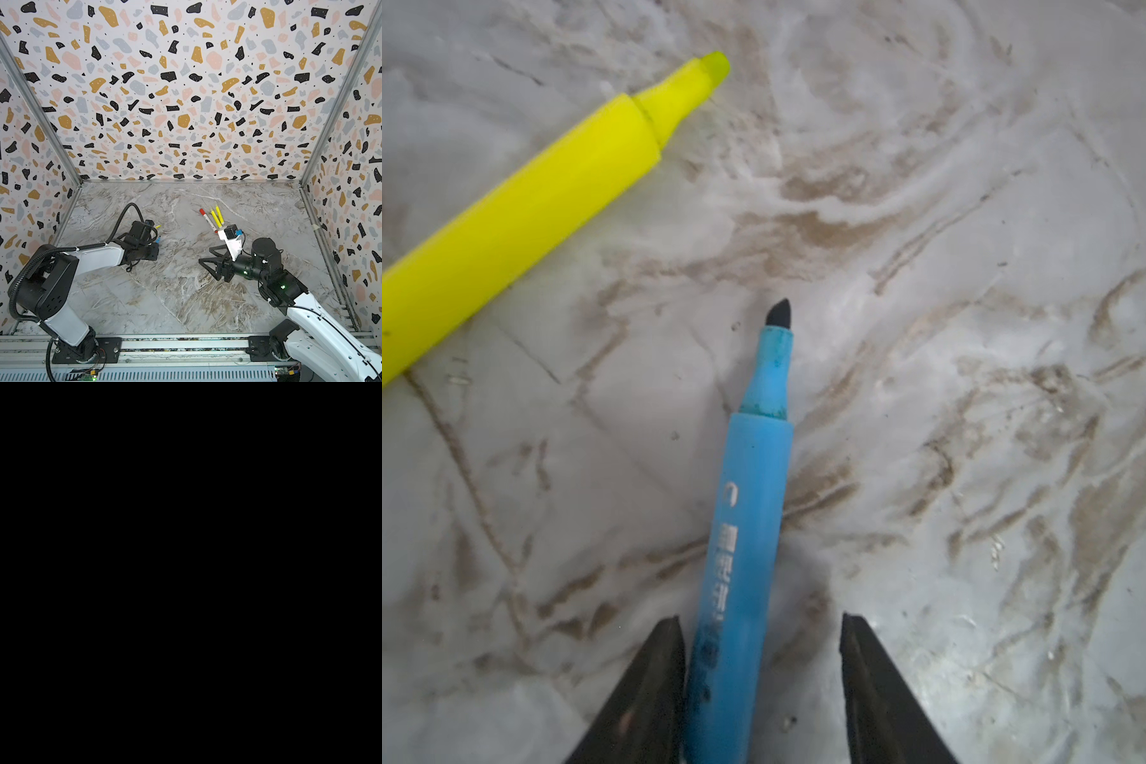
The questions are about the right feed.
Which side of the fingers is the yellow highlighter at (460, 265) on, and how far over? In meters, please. 0.063 m to the left
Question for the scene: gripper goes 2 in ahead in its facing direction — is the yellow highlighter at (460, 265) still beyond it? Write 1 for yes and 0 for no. 0
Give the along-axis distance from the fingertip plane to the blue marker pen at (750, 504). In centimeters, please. Approx. 1.1 cm
